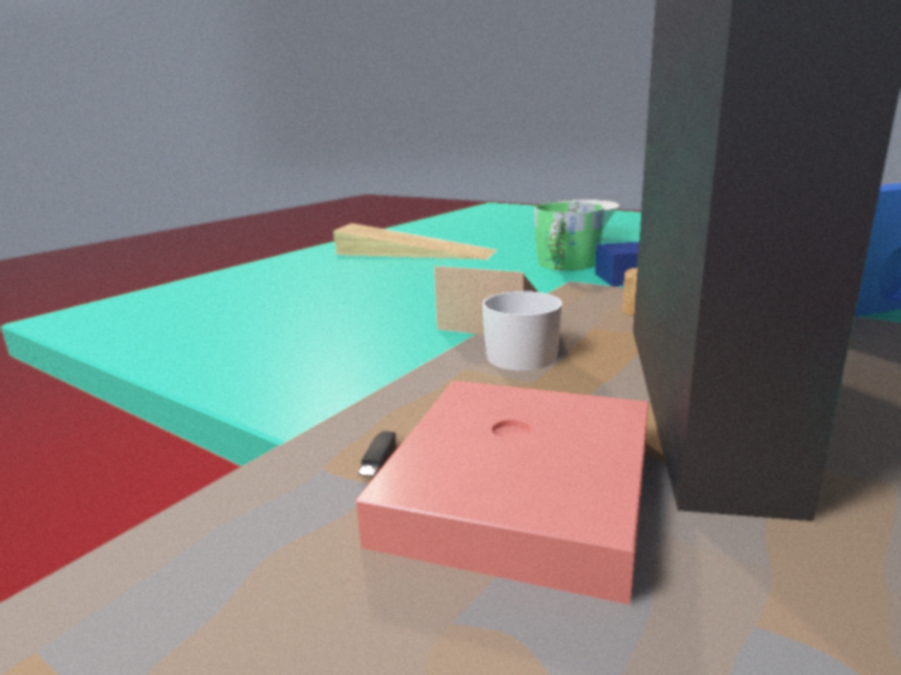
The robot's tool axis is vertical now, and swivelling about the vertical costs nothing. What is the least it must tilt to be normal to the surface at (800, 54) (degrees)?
90

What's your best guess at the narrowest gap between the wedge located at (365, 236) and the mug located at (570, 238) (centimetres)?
5.8

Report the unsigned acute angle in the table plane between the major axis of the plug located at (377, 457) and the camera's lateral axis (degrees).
79

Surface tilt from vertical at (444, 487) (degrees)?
90

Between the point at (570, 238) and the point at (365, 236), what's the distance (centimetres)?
24.3

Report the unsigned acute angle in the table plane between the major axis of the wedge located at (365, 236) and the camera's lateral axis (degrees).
17

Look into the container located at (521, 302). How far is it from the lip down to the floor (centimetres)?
3.4

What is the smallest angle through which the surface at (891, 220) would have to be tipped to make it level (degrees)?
90

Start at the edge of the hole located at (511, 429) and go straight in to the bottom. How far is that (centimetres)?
0.3

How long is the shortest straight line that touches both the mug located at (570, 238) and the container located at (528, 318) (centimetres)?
17.2

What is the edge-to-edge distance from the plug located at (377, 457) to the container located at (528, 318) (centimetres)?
10.7

